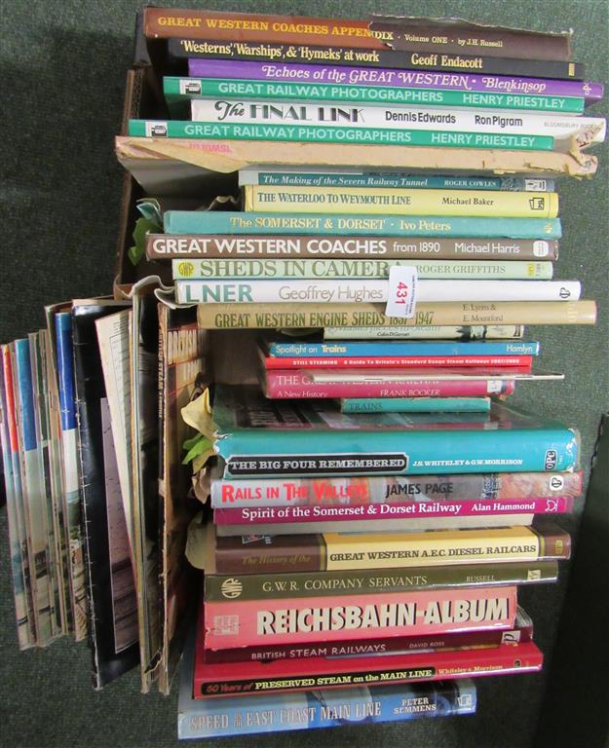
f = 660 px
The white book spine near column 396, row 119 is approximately 15mm in width.
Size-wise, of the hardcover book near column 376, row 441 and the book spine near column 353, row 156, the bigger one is the book spine.
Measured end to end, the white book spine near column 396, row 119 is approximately 293mm.
